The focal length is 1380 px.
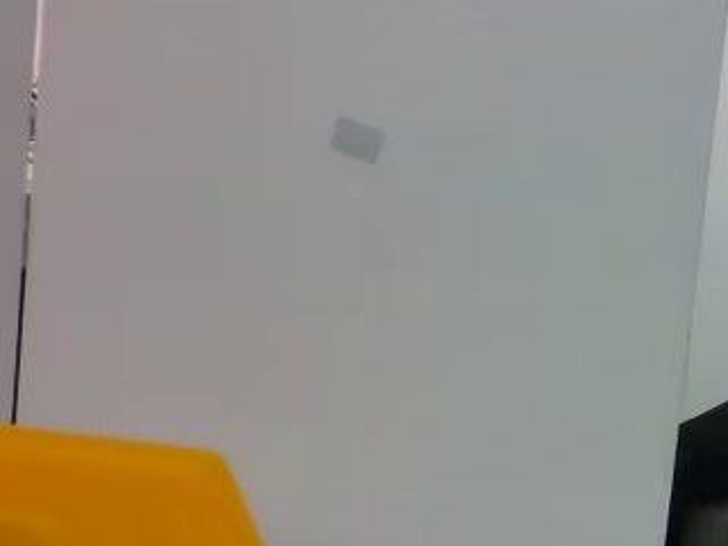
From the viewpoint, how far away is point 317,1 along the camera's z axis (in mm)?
824

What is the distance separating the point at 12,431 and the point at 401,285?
1.007 ft

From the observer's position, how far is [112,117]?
857 millimetres

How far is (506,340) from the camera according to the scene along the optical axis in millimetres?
800

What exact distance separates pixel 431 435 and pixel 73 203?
25.8cm

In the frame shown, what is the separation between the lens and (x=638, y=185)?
30.71 inches

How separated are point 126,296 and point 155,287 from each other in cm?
2.0

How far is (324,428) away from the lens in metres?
0.830

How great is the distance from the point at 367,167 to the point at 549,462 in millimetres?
203

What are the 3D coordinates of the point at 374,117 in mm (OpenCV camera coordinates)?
(6, -90, 817)

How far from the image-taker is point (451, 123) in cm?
80.5

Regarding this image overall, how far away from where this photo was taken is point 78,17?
33.88 inches

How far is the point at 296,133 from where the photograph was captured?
829mm

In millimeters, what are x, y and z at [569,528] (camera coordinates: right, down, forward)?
(119, 149, 793)

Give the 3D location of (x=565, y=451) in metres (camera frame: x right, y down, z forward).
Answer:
(0.116, 0.103, 0.793)

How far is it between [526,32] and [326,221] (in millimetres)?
159

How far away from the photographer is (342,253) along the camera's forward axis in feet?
2.704

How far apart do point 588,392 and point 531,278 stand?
74mm
